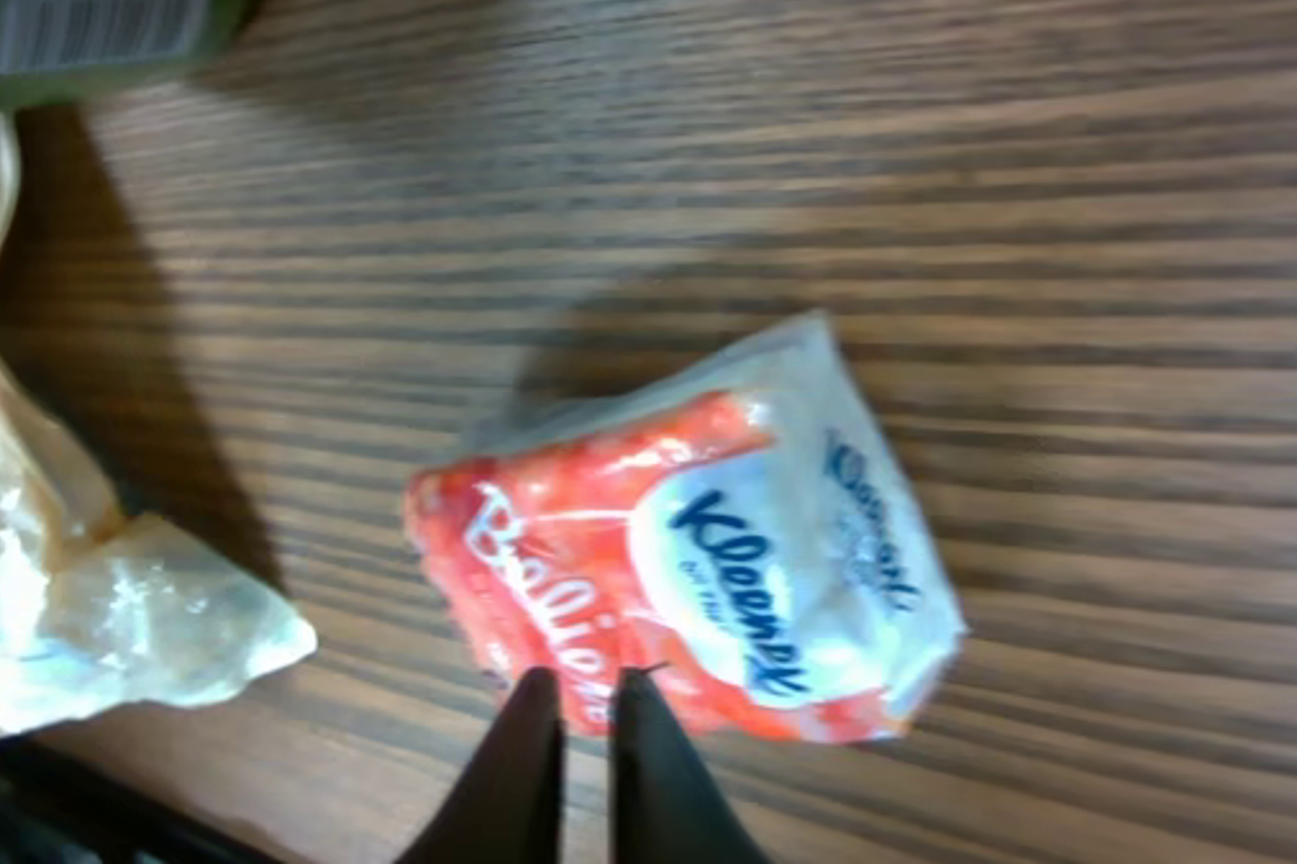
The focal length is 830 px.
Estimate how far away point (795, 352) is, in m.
0.101
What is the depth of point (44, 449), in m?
0.181
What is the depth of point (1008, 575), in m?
0.117
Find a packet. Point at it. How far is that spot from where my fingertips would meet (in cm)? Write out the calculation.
Where the fingertips would meet: pixel (584, 706), depth ≈ 9.5 cm
Packet: pixel (677, 529), depth ≈ 9.8 cm
Ahead = object depth - fingertip depth = 9.8 - 9.5 = 0.3 cm
Right of the fingertips ≈ 1.1 cm
Down from the fingertips ≈ -2.0 cm
Distance = √(ahead² + right² + down²) = √(0.3² + 1.1² + (-2.0)²) = 2.3 cm
